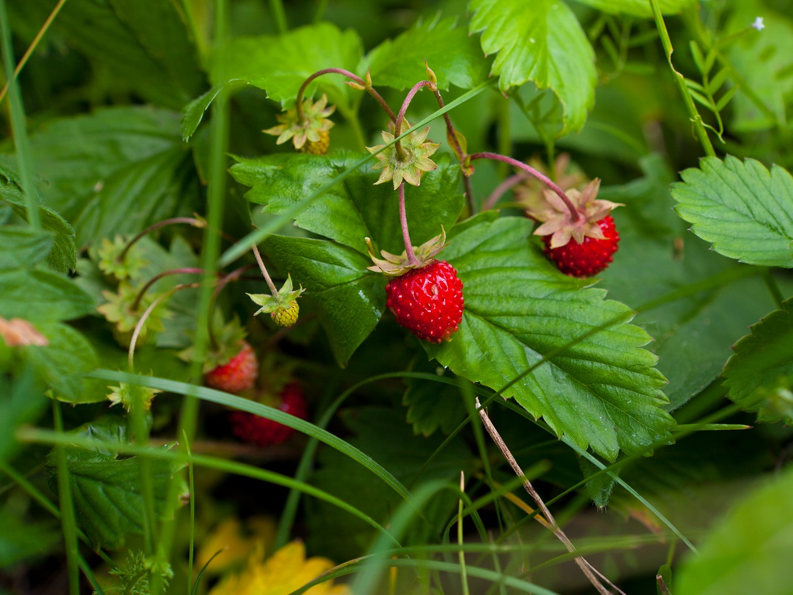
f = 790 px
I want to know how far pixel <734, 297> is from the camera. Give it in cm. Reply in plain English.
14.3 cm or so.
distance camera the hairy stem at <456, 149>
Give it in cm. Reply in plain English.
About 11.8 cm.
What's the camera depth reading for pixel <131, 488>? Give it in cm. Reply in plain English.
10.4 cm from the camera.
For this image, determine the depth of the reddish stem at <536, 175>. Give it in cm. Reply in plain English.
That's 11.3 cm.
As seen in the photo, which lies farther from the camera: pixel <437, 285> or pixel <130, 58>? Reply in plain English.
Farther: pixel <130, 58>
